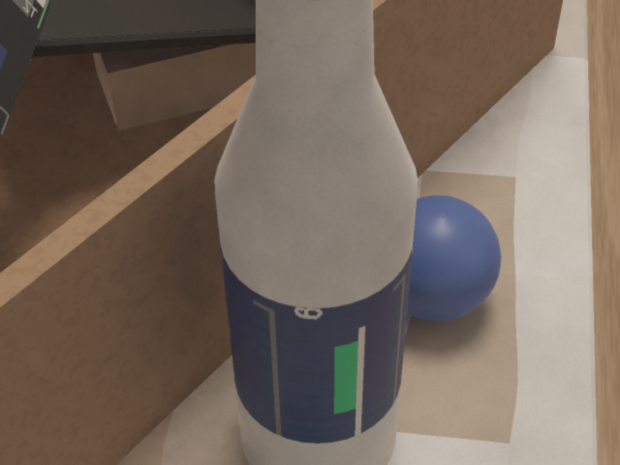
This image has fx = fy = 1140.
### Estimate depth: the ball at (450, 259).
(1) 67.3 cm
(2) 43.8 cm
2

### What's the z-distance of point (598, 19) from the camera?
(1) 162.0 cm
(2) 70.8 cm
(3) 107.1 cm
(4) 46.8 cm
1

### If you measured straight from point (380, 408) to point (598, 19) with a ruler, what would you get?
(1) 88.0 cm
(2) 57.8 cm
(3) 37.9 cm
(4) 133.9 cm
4

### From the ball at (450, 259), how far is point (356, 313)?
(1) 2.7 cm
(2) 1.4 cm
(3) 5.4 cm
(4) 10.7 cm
4

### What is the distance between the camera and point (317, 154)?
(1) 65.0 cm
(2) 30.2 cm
2

